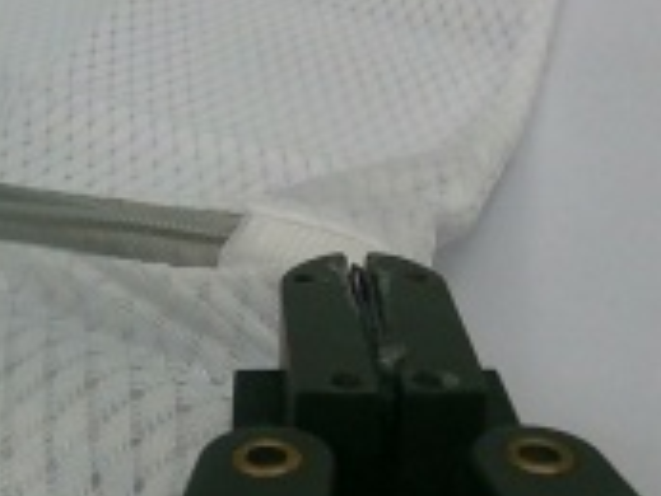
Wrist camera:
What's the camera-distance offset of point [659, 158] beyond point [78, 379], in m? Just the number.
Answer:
0.068
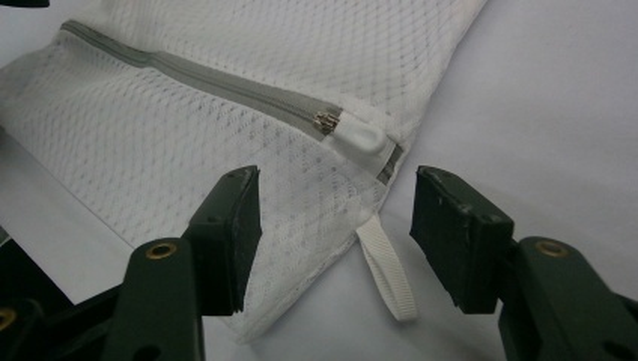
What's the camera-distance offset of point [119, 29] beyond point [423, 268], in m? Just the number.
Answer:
0.116
